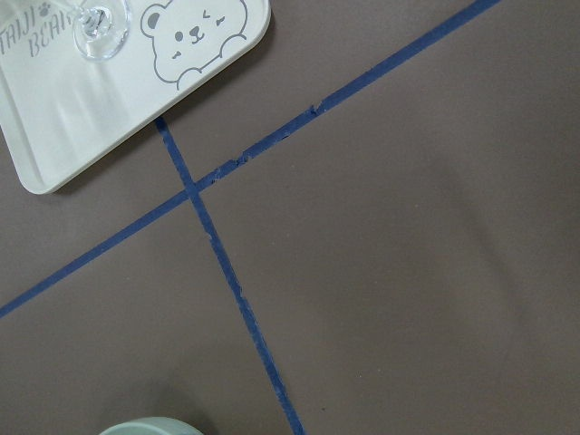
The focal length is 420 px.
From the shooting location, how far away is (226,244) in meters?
0.363

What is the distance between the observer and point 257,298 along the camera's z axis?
1.153ft

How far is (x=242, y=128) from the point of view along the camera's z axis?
361 millimetres

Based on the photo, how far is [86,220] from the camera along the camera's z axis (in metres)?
0.416

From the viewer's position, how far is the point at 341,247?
1.080 ft

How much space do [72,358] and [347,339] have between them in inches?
11.06

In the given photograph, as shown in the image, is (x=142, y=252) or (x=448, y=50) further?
(x=142, y=252)

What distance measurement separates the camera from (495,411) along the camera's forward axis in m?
0.290

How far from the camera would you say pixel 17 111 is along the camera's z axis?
451 millimetres

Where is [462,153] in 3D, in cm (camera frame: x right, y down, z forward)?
(12.4, -4.5, 30.2)

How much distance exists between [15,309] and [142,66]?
0.289 metres

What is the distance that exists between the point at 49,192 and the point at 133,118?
0.393ft

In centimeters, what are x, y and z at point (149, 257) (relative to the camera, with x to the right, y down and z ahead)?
(-13.1, 3.9, 38.9)

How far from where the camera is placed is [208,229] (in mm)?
369

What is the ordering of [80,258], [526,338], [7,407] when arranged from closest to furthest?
[526,338]
[80,258]
[7,407]

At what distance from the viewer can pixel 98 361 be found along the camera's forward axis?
15.95 inches

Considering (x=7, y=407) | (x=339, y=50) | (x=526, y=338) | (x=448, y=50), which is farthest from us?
(x=7, y=407)

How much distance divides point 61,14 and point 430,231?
1.401 feet

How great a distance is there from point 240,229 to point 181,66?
16.0cm

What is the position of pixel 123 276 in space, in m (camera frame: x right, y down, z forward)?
(-0.159, 0.058, 0.398)

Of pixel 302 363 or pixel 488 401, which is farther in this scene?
pixel 302 363

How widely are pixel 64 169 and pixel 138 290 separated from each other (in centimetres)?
14.9

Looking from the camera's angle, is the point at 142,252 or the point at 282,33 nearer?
the point at 282,33
